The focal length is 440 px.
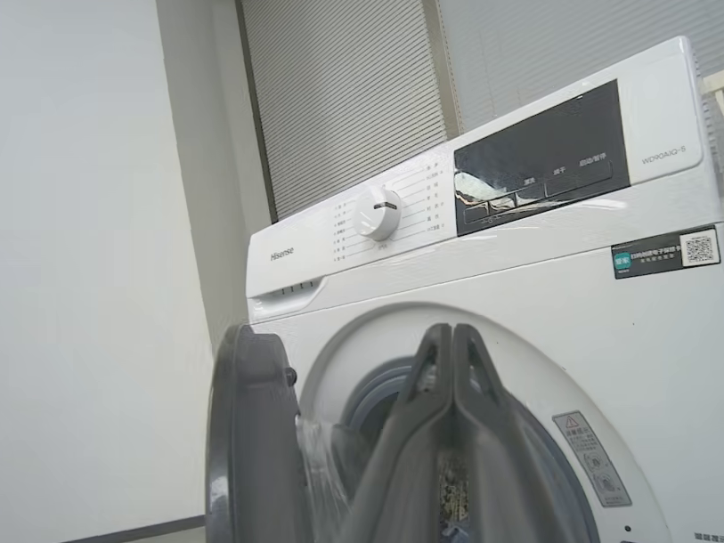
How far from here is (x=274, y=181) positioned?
1823mm

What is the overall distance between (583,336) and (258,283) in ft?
1.29

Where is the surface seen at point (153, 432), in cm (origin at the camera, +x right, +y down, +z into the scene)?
(-69.2, 54.5, 160.1)

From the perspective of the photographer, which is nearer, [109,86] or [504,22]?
[504,22]

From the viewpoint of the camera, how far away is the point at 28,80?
1.58 m

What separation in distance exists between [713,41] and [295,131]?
4.488 feet

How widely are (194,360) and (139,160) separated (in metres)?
0.72

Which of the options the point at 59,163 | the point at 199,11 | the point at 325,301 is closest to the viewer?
the point at 325,301

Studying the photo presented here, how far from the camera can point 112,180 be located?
162.4 cm

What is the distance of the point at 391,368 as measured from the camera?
42.7cm

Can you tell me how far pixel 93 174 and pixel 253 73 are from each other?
0.74 meters

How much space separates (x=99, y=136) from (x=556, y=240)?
68.32 inches

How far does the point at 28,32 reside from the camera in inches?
62.39

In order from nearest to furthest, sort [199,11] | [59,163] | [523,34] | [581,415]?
[581,415]
[523,34]
[59,163]
[199,11]

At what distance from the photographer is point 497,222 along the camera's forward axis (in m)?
0.32

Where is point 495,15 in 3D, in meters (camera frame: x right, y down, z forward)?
(0.347, -0.671, 1.069)

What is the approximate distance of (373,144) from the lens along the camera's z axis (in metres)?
1.42

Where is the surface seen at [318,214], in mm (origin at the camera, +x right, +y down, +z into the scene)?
(-43, -60, 472)

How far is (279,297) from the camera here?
1.738 feet

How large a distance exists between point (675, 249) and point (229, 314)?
169.0 cm

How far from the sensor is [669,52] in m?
0.23

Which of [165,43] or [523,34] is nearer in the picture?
[523,34]
